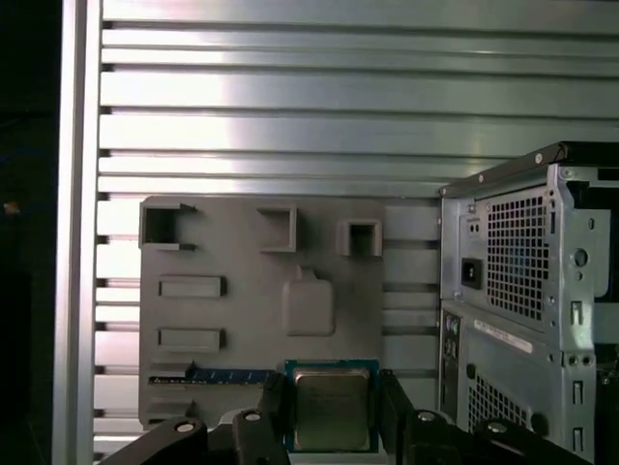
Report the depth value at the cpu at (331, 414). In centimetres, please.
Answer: 14.5 cm
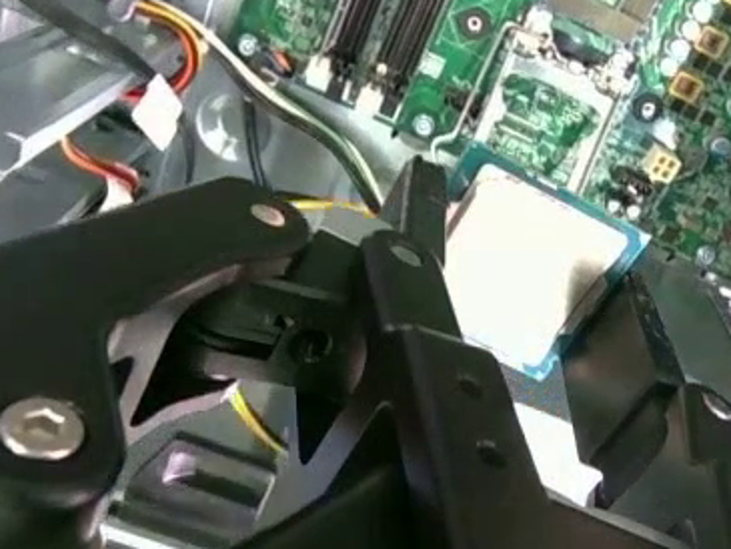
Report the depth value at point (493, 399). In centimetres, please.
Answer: 8.7 cm
